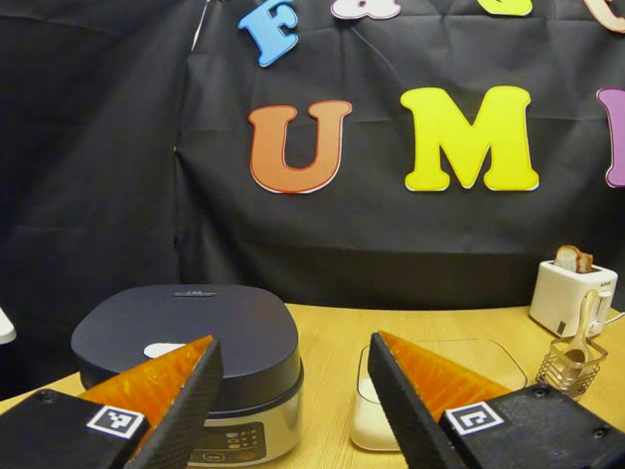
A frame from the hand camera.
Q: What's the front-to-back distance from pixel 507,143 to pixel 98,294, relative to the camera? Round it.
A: 19 cm
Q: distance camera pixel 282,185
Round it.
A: 79 cm
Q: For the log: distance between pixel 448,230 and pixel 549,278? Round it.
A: 26 cm
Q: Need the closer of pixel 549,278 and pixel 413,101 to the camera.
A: pixel 549,278
